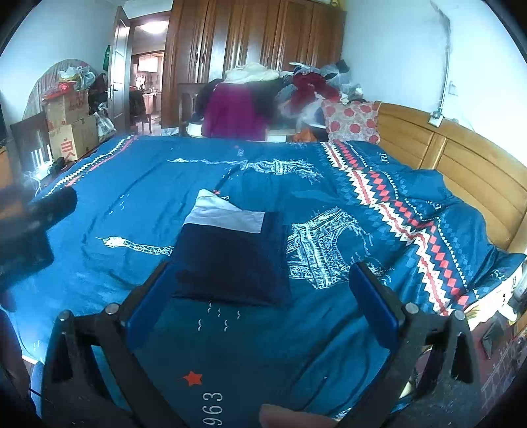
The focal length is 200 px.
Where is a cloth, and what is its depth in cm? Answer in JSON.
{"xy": [231, 260], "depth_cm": 44.7}
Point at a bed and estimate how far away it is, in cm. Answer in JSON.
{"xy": [329, 329], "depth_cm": 32.8}
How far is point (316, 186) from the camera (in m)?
0.814
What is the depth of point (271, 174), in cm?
87.2
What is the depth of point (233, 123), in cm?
156.2
